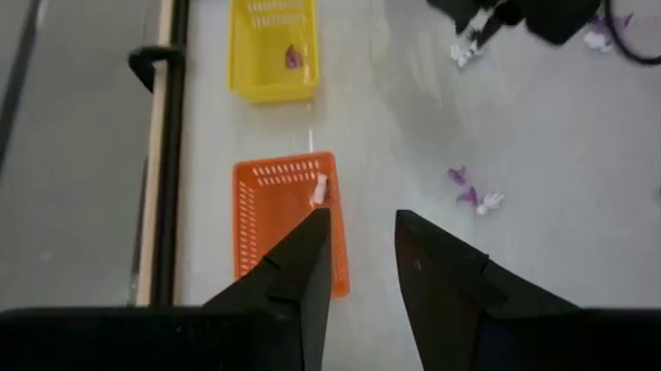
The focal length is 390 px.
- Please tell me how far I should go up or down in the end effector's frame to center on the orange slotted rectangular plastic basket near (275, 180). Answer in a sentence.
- The gripper's vertical error to the orange slotted rectangular plastic basket near (275, 180), expressed in its own frame, is 128 millimeters down.
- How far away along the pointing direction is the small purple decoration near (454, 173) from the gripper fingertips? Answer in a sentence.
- Depth-wise, along the approach, the small purple decoration near (454, 173) lies in front of the fingers by 336 millimeters.
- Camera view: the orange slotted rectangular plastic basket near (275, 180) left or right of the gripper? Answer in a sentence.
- From the hand's current position, the orange slotted rectangular plastic basket near (275, 180) is to the left.
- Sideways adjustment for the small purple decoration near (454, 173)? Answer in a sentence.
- Lining my fingers up with the small purple decoration near (454, 173) takes a sideways move of 139 millimeters right.
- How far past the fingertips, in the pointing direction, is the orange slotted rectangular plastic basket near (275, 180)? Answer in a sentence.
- In the pointing direction, the distance still to close between the jaws and the orange slotted rectangular plastic basket near (275, 180) is 333 millimeters.
